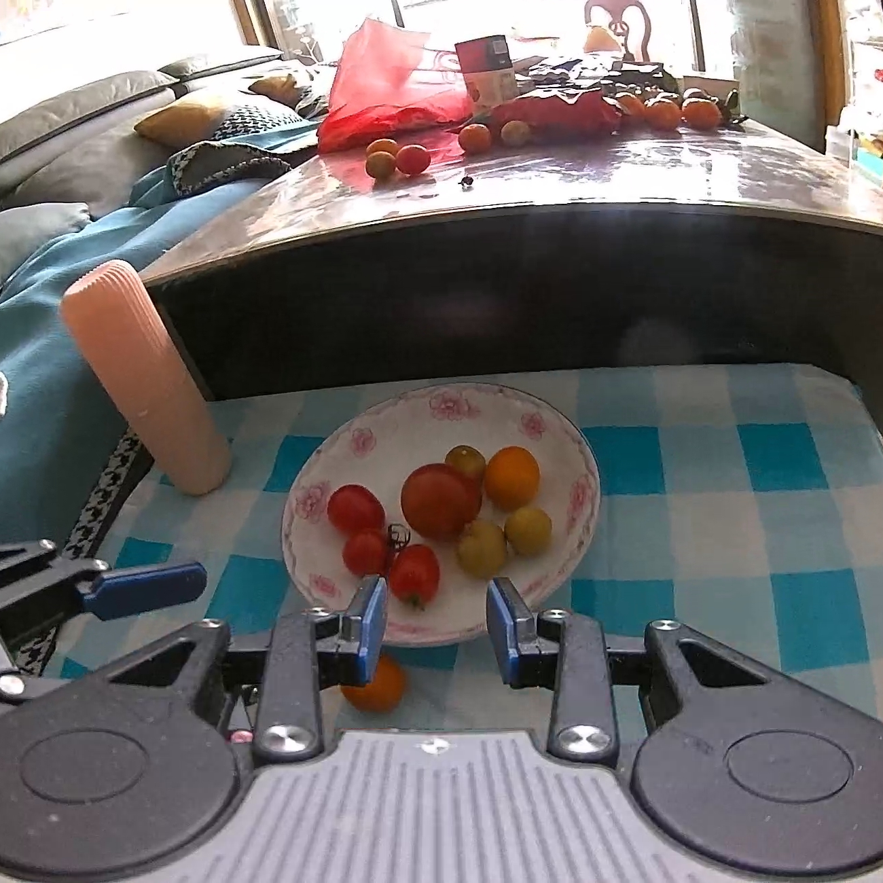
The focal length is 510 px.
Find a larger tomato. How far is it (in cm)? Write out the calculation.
Location: (440, 501)
Endpoints: (404, 482), (472, 521)
Span in pixels = sqrt((472 - 404)^2 + (521 - 482)^2) = 78 px
Physical span: about 4.2 cm
Depth = focal length * physical span / span in pixels = 510 * 4.2 / 78 = 27.5 cm
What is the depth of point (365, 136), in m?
0.594
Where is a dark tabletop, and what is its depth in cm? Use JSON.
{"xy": [636, 184], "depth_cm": 25.6}
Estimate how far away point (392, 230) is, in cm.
28.3
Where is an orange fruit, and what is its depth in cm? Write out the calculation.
Location: (511, 477)
Endpoints: (486, 495), (537, 461)
Span in pixels = sqrt((537 - 486)^2 + (495 - 461)^2) = 61 px
Physical span: about 3.3 cm
Depth = focal length * physical span / span in pixels = 510 * 3.3 / 61 = 27.6 cm
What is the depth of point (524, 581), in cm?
24.5
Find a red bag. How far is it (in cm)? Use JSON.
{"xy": [391, 96], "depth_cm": 55.5}
